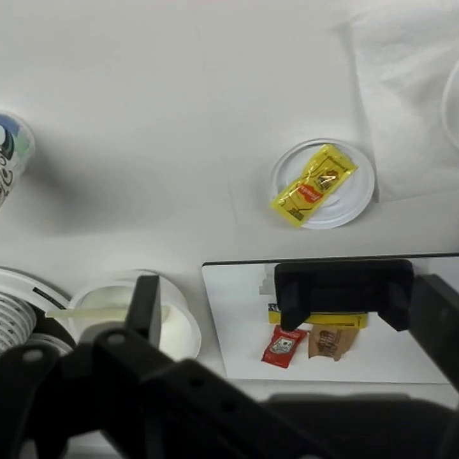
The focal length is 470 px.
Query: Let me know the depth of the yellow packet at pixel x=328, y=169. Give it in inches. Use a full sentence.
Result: The range from the camera to the yellow packet at pixel x=328, y=169 is 16.6 in.
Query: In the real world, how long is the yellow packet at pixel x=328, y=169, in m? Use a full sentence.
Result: Measured end to end, the yellow packet at pixel x=328, y=169 is approximately 0.078 m.
